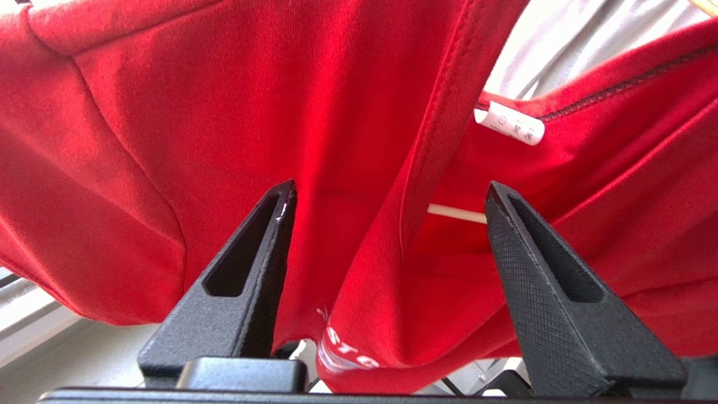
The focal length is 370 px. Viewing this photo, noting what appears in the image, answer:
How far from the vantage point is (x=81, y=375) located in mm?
1118

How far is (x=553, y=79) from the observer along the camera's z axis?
0.743 metres

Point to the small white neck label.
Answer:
(509, 124)

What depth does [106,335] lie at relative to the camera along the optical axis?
1.179m
